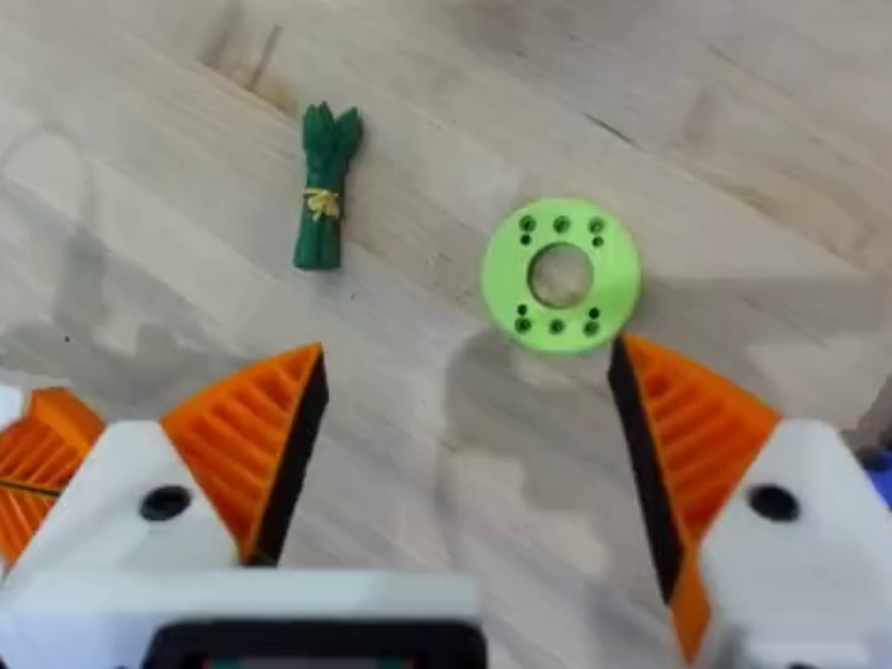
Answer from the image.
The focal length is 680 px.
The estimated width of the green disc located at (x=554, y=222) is 8.8 centimetres.
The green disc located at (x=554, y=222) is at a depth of 38.6 centimetres.
